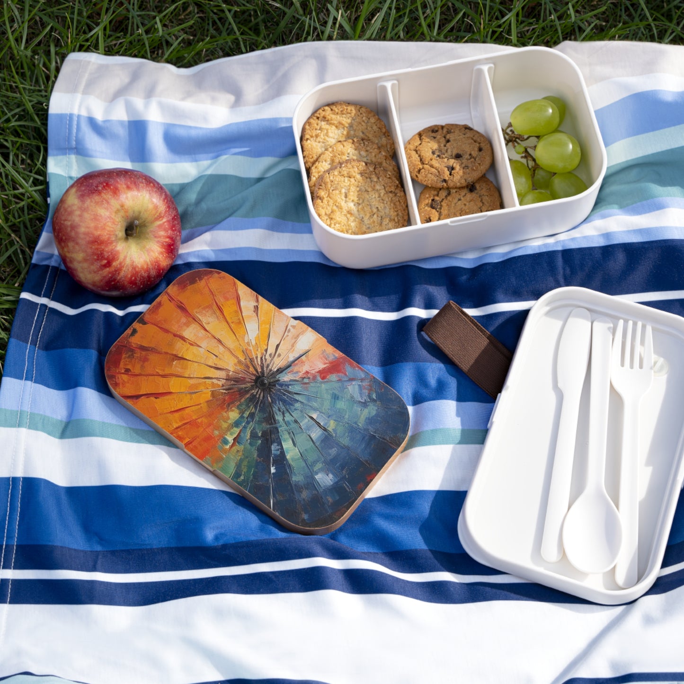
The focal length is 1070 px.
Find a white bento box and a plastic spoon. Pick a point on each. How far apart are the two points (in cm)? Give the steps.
White bento box: at (484, 113), depth ~ 68.6 cm
Plastic spoon: at (593, 500), depth ~ 61.2 cm
Difference across the image ~ 24.3 cm
Depth difference = 68.6 - 61.2 = 7.4 cm
Distance = sqrt(difference across the image**2 + depth difference**2) = sqrt(24.3**2 + 7.4**2) = 25.4 cm
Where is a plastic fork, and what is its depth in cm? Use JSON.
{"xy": [631, 394], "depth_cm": 63.1}
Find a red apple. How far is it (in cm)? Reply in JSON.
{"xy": [116, 231], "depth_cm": 64.9}
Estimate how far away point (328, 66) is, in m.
0.719
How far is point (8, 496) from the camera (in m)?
0.646
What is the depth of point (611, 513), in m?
0.608
